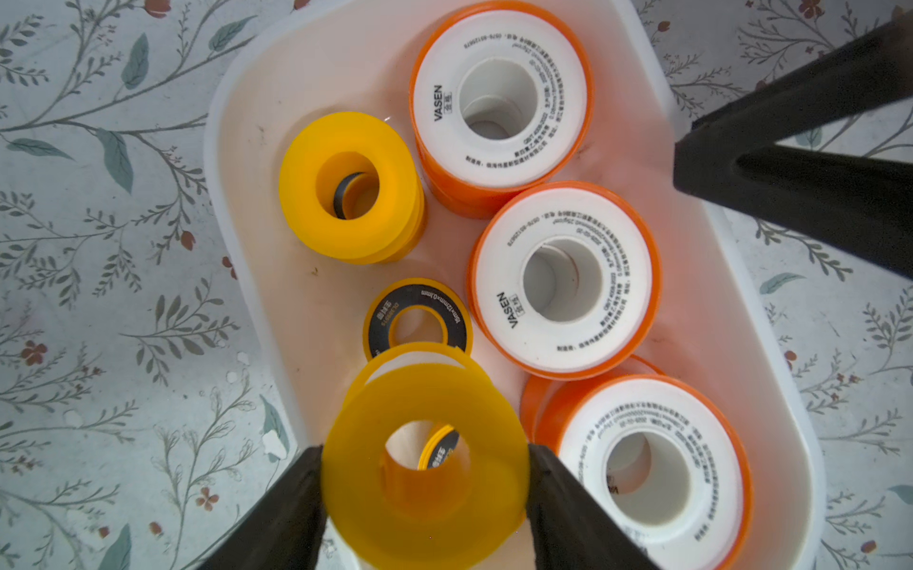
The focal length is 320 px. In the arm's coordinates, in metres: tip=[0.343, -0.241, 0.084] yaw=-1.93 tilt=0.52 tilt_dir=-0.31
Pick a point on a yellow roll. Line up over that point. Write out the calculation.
Yellow roll: at (347, 143)
Going straight down, the gripper lands at: (439, 389)
Offset right in the image ≈ -0.039 m
Offset up in the image ≈ 0.108 m
Image right, in the arm's axes = (cos(yaw), sin(yaw)) = (cos(-1.93), sin(-1.93)) = (-0.352, -0.936)
Image up, in the arm's axes = (-sin(yaw), cos(yaw)) = (0.936, -0.352)
Move = offset right × image right + offset up × image up = -0.039 × (-0.352, -0.936) + 0.108 × (0.936, -0.352) = (0.115, -0.002) m
New position = tip + move = (0.343, -0.241) + (0.115, -0.002) = (0.458, -0.243) m
Length of the move = √(0.115² + (-0.002)²) = 0.115 m
Lined up before moving (within 0.02 m)? 0.115 ≥ 0.02, so no
